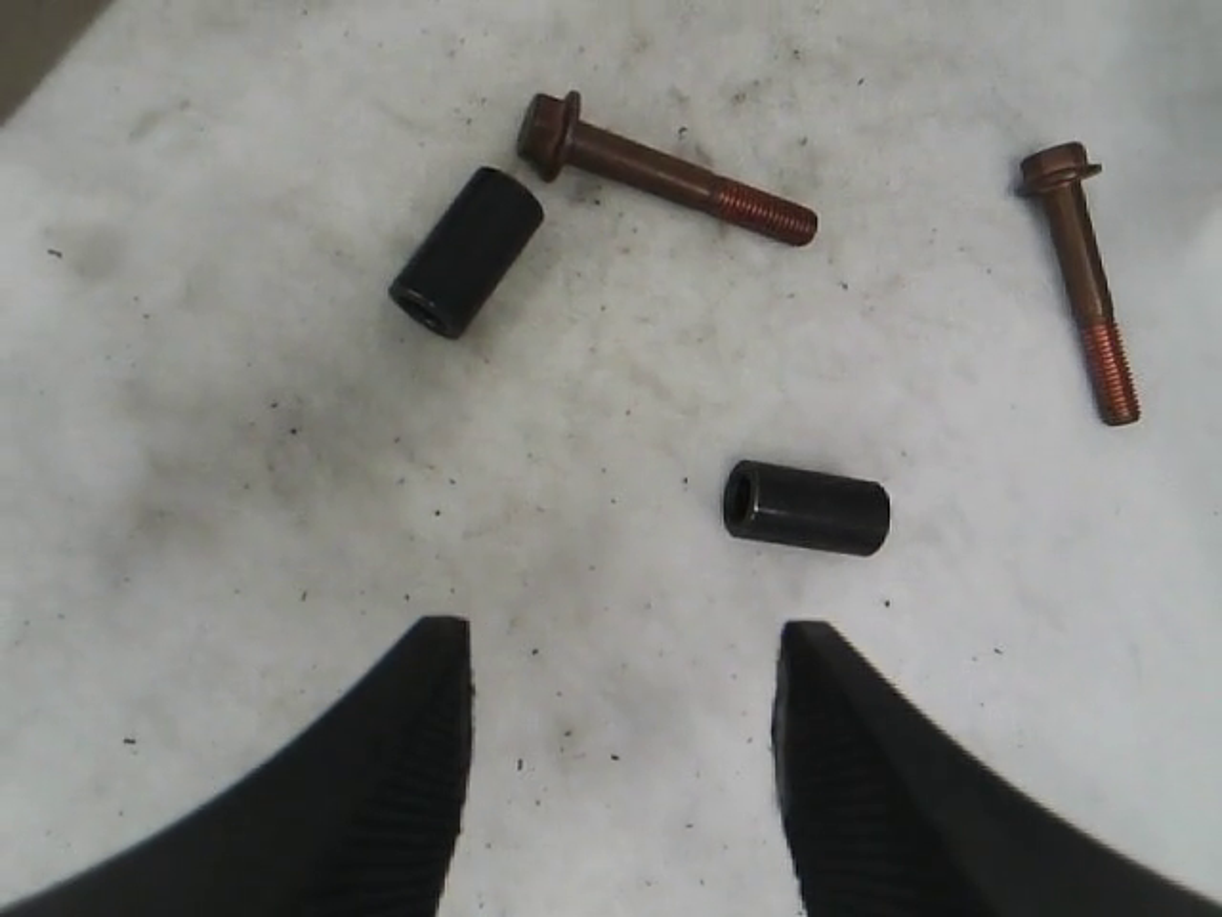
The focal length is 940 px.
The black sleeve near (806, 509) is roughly 1.7cm across.
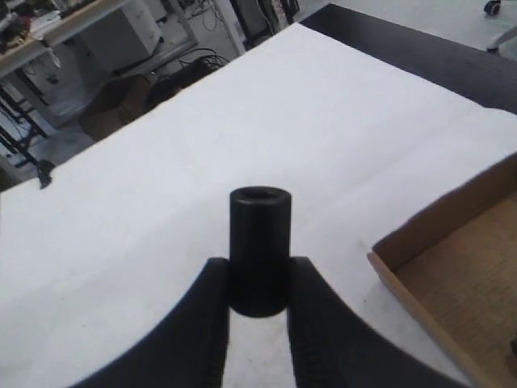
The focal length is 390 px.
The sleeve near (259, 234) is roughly 1.7cm across.
